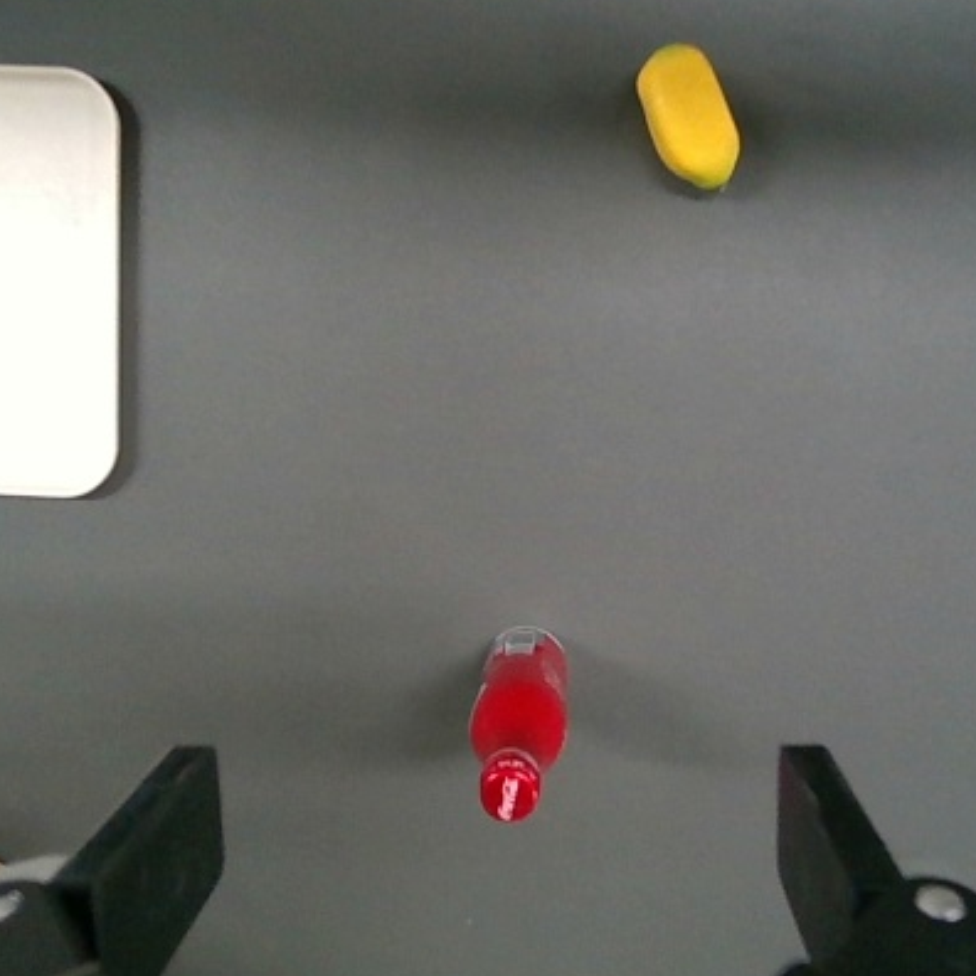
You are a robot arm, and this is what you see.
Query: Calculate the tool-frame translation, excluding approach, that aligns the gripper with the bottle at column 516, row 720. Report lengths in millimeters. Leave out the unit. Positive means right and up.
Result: -9, -134
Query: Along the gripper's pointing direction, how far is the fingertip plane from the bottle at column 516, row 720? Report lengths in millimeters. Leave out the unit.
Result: 319
